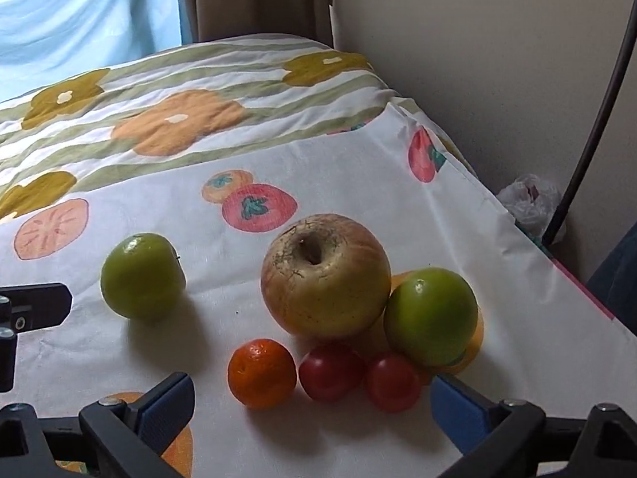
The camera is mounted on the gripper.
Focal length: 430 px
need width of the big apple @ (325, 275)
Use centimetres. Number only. 7.0
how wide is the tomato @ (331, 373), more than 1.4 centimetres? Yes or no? yes
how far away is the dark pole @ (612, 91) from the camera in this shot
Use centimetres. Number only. 38.4
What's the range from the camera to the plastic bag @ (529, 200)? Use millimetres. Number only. 756
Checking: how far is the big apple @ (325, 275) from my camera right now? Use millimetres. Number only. 213
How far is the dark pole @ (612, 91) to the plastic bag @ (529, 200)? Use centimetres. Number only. 38.5
